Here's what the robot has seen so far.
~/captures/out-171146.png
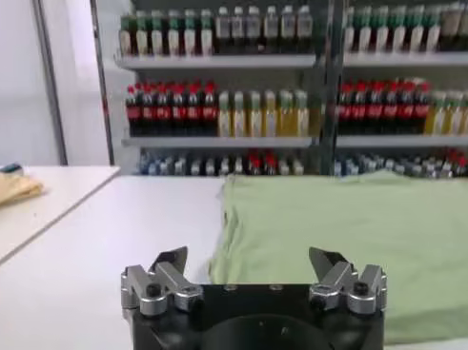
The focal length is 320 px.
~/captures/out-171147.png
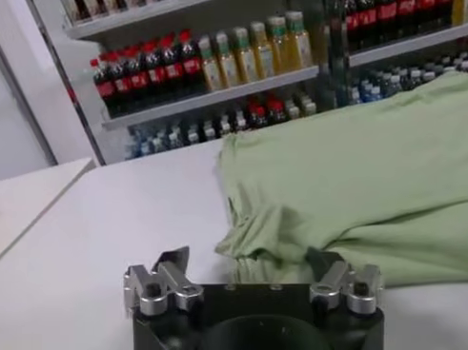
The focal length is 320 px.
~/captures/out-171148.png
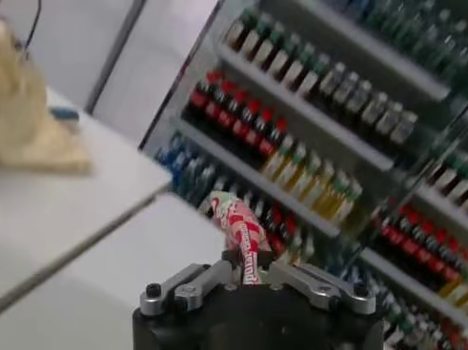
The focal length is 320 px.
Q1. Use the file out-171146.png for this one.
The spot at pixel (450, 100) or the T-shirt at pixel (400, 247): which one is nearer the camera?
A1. the T-shirt at pixel (400, 247)

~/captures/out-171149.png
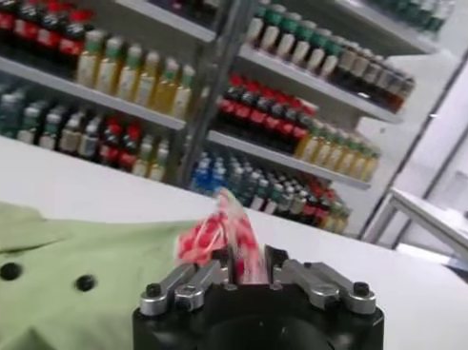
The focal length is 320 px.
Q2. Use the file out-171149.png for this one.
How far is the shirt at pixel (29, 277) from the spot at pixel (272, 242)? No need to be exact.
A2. about 315 millimetres

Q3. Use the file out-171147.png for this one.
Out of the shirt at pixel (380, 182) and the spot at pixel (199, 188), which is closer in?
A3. the shirt at pixel (380, 182)

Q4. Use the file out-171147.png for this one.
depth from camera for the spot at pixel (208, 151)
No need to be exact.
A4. about 457 millimetres

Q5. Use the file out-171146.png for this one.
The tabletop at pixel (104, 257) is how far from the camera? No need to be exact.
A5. about 398 millimetres

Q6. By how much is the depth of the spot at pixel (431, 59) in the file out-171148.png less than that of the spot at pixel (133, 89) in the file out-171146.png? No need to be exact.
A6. 192 millimetres

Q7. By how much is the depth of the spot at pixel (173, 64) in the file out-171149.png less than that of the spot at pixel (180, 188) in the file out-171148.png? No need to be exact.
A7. 221 millimetres

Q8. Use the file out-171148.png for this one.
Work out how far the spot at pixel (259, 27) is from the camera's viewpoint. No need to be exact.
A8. about 1288 millimetres

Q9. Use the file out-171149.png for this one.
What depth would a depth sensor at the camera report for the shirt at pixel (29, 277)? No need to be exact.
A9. about 241 millimetres

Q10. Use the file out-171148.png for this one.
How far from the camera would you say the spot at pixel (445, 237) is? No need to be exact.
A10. about 1388 millimetres

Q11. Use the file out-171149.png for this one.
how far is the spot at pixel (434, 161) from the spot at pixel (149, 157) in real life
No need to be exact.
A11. about 2186 millimetres

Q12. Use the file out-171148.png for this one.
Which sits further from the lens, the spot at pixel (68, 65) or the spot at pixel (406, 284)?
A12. the spot at pixel (68, 65)

